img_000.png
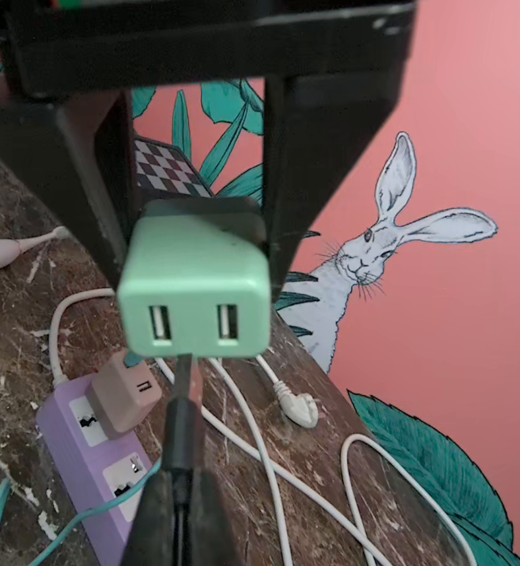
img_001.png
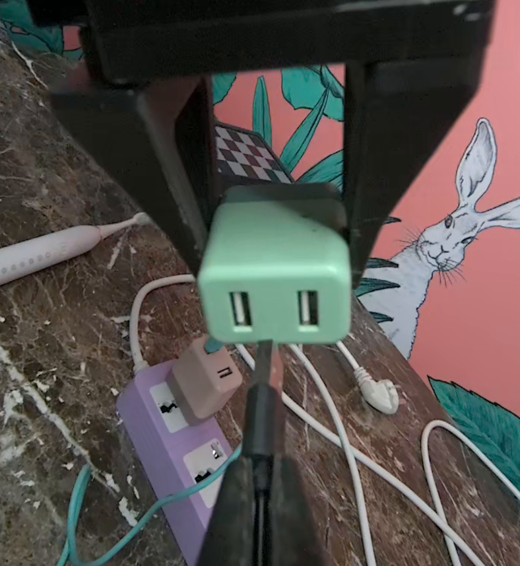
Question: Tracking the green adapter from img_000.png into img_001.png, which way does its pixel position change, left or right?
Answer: right

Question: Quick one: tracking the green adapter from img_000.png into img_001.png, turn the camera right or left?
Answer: right

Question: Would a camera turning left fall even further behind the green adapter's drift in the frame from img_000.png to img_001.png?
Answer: yes

